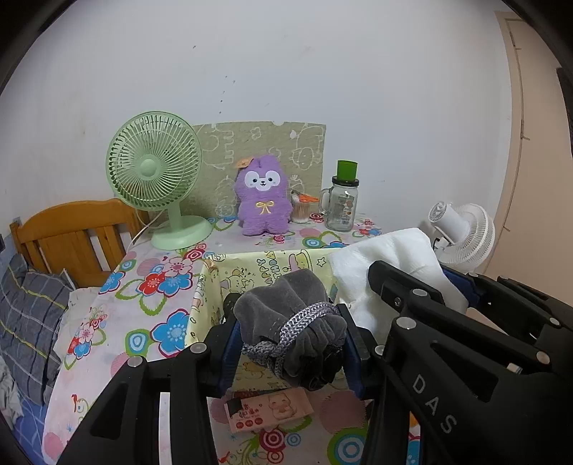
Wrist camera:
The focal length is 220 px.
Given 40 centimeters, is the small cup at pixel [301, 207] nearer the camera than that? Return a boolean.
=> False
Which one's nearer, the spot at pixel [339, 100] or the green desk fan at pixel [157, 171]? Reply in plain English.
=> For the spot at pixel [339, 100] versus the green desk fan at pixel [157, 171], closer to the camera is the green desk fan at pixel [157, 171].
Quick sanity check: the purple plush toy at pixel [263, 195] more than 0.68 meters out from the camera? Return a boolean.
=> False
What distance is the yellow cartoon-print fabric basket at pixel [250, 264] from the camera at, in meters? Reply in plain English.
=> The z-distance from the camera to the yellow cartoon-print fabric basket at pixel [250, 264] is 0.30 meters.
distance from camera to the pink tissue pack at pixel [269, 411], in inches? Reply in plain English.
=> The pink tissue pack at pixel [269, 411] appears at a camera distance of 7 inches.
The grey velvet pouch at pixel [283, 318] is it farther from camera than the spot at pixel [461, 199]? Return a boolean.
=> False
